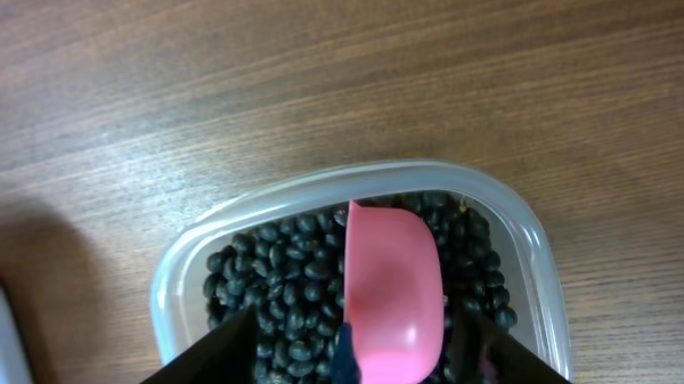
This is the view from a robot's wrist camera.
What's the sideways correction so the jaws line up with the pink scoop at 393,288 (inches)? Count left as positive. -0.4
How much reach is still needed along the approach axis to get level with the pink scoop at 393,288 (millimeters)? 29
